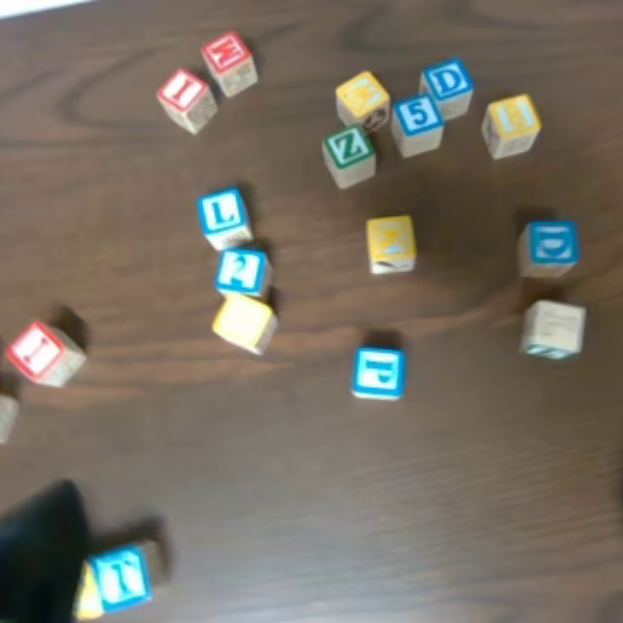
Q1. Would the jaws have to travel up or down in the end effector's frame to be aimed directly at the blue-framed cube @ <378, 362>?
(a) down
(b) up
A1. a

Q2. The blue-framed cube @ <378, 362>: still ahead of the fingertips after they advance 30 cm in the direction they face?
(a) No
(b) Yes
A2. a

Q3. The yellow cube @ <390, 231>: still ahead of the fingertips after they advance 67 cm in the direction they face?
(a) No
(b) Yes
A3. a

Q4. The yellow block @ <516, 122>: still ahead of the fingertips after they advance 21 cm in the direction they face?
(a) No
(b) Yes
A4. b

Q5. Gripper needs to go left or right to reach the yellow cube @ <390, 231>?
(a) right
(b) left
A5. a

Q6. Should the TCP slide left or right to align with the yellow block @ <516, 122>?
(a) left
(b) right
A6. b

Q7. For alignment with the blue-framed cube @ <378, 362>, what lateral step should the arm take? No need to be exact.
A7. 2 cm right

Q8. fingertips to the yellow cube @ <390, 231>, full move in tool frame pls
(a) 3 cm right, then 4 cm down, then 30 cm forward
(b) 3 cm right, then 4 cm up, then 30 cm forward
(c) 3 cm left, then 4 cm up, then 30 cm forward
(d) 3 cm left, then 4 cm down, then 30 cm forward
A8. a

